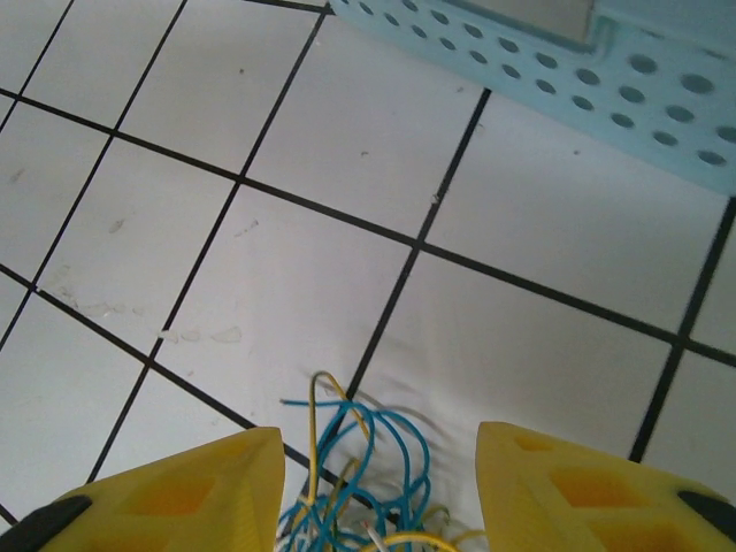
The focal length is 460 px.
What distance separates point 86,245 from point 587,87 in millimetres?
254

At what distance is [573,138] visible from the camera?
0.180m

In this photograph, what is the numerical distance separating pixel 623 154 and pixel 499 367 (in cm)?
9.4

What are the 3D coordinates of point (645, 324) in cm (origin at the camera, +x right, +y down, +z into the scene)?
(9.7, 1.5, 15.7)

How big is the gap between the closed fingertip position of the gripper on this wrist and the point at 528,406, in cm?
9.0

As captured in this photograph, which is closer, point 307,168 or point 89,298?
point 307,168

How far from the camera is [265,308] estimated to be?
0.206 metres

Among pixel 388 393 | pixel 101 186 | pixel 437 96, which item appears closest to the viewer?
pixel 388 393

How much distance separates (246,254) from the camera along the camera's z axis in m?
0.216

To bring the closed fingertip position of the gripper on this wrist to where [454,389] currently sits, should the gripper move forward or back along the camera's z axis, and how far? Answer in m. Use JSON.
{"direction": "forward", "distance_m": 0.079}

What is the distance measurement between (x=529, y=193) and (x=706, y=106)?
65 mm

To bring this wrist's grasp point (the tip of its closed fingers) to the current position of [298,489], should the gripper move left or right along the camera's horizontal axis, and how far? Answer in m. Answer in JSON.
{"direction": "left", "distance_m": 0.030}

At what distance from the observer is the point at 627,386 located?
15.5cm

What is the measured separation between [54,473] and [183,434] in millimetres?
77

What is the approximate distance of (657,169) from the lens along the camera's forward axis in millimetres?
167

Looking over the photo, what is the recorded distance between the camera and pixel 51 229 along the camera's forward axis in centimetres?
26.2

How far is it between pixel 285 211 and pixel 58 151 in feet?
0.560

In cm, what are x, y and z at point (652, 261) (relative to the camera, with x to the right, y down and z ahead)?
(10.2, -0.7, 16.1)

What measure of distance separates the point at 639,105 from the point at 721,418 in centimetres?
10.3

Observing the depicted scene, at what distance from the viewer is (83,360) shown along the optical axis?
232 millimetres

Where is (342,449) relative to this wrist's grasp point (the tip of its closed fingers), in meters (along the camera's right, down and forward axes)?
(-0.012, 0.032, 0.087)

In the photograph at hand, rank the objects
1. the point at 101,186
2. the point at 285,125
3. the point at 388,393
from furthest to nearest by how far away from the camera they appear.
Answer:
the point at 101,186
the point at 285,125
the point at 388,393

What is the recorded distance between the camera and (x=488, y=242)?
18.1cm

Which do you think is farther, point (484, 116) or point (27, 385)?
point (27, 385)

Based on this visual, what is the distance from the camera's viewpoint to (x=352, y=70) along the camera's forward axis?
0.725ft

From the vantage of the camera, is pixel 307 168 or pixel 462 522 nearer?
pixel 462 522

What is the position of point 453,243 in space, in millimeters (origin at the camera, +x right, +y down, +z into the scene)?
(35, -15, 185)
